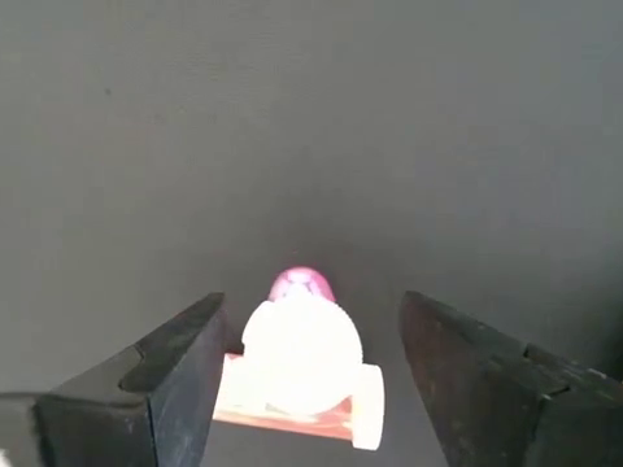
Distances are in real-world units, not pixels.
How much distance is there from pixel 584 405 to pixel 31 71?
189mm

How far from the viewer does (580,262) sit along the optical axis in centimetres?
16.4

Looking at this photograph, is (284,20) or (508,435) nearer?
(508,435)

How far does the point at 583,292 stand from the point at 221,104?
0.15 m

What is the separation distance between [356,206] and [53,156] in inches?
4.63

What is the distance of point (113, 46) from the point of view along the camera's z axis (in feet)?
0.49

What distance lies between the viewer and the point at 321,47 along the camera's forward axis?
15.4cm

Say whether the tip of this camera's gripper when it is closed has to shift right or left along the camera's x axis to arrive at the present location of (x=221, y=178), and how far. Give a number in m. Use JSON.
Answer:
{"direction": "left", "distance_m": 0.034}

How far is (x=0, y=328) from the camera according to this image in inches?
6.15

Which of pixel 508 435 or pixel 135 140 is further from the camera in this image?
pixel 135 140

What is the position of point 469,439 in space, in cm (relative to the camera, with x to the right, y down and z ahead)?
(2.8, 3.7, 7.8)

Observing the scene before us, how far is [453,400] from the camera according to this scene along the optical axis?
83mm

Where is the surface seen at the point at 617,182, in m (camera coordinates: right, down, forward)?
(0.110, -0.019, 0.162)

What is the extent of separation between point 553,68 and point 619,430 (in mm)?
146

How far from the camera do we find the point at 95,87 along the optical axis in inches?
5.95

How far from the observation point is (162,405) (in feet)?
0.20

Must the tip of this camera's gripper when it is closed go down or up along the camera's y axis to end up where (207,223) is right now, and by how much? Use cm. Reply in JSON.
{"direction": "up", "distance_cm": 2.3}

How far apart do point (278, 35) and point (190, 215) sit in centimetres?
7.4

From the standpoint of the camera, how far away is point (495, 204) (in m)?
0.16

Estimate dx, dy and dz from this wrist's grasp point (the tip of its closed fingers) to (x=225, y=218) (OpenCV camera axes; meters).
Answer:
(-0.033, -0.025, 0.048)

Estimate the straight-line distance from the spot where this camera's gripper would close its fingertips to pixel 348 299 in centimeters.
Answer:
5.4

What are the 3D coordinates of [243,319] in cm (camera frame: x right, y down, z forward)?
(-2.7, 3.4, 16.1)

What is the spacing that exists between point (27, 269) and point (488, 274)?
17.8cm

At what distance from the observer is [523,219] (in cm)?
16.2
